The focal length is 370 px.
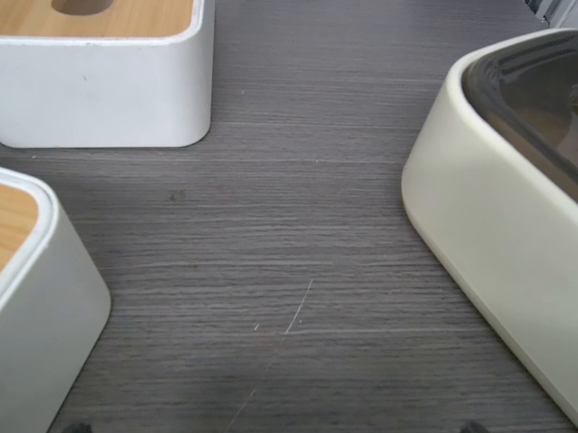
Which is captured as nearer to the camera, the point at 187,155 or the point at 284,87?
the point at 187,155

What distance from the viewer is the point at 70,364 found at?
0.439 feet

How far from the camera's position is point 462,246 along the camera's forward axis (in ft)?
0.52

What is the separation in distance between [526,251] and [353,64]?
0.20 metres

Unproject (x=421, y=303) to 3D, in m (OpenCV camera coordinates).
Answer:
(0.060, 0.038, 0.171)

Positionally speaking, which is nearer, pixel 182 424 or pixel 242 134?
pixel 182 424

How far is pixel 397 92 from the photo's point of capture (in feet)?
0.89

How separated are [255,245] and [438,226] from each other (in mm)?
84

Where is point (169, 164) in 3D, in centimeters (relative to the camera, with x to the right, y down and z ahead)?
(-6.8, -2.7, 21.0)

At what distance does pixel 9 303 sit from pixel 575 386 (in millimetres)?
188

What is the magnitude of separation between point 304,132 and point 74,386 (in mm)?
172

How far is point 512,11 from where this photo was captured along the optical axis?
374 millimetres

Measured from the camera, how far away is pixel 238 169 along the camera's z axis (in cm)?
21.2

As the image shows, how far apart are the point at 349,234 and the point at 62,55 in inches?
6.16

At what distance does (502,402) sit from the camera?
5.83 inches

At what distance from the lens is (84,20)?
0.576 ft

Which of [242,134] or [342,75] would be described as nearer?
[242,134]

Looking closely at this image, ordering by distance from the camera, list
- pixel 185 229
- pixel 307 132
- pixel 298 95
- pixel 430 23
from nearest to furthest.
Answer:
pixel 185 229, pixel 307 132, pixel 298 95, pixel 430 23

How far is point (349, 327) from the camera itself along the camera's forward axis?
0.529 ft

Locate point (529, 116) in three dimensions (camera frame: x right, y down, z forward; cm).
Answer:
(9.6, -3.7, 15.3)

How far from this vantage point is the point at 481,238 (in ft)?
0.49

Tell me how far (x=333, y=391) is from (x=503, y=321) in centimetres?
7.4

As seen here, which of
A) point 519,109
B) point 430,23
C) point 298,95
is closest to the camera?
point 519,109
